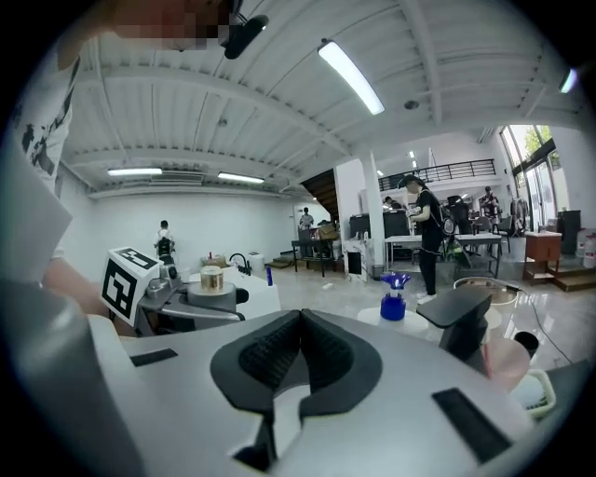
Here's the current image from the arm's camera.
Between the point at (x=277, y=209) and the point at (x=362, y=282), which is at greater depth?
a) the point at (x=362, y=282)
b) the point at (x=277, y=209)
b
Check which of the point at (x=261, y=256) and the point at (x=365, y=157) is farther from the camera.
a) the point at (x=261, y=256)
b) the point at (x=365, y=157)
a
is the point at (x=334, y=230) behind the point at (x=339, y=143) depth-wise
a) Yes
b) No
a
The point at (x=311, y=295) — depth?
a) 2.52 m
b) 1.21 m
a
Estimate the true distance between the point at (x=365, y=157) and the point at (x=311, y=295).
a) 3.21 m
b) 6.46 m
a
